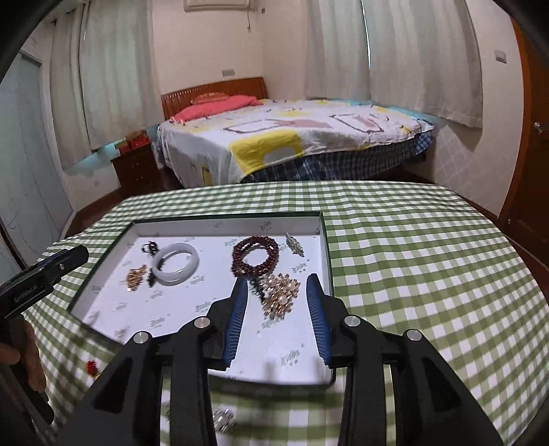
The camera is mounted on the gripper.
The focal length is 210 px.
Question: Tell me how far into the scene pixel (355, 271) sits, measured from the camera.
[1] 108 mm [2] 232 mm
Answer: [2] 232 mm

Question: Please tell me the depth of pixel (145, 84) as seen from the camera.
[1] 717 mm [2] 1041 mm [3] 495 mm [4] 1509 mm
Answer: [4] 1509 mm

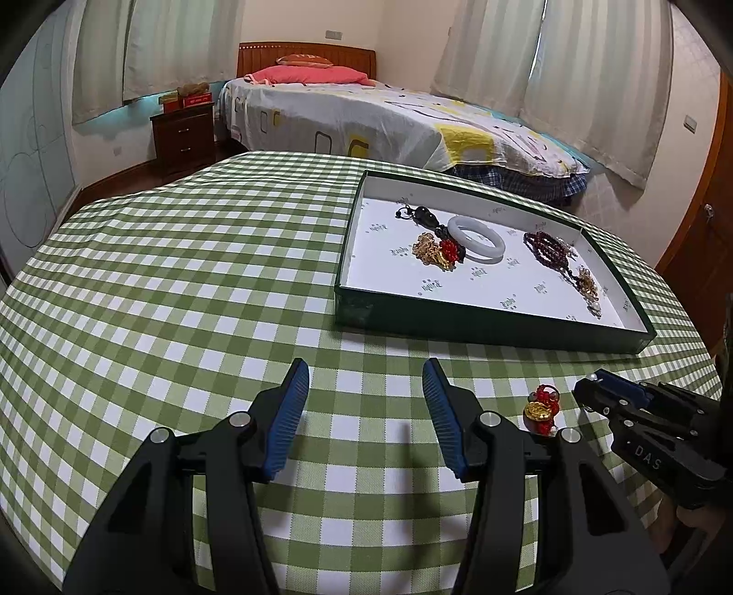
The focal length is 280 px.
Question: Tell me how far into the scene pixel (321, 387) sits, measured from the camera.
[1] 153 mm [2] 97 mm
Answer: [1] 153 mm

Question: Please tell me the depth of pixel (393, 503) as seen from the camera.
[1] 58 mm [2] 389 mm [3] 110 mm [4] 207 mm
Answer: [3] 110 mm

